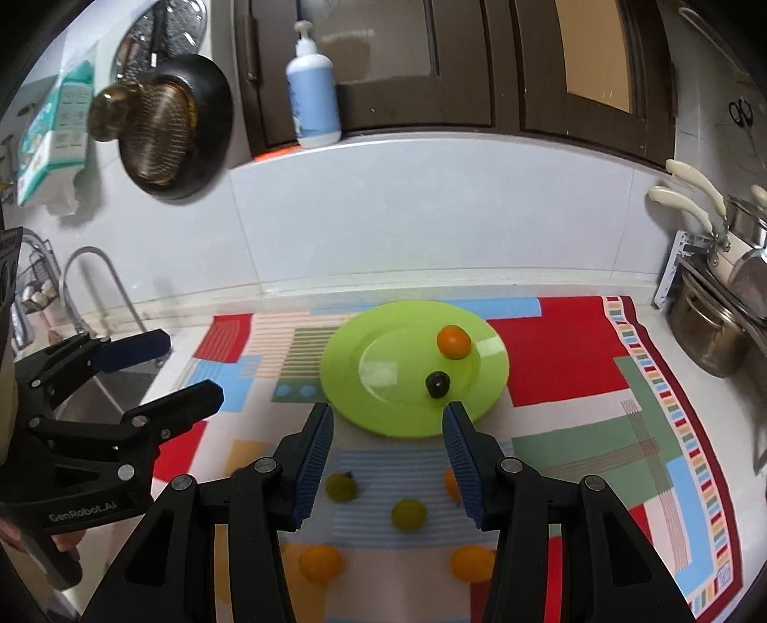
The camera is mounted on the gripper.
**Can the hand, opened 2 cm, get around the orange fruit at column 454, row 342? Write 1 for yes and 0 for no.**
0

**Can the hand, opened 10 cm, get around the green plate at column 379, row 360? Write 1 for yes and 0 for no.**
0

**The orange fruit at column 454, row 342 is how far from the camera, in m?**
0.331 m

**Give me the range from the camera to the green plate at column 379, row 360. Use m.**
0.360 m

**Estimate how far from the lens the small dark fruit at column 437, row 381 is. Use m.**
0.297 m

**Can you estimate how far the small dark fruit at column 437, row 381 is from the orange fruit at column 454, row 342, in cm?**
5.7 cm

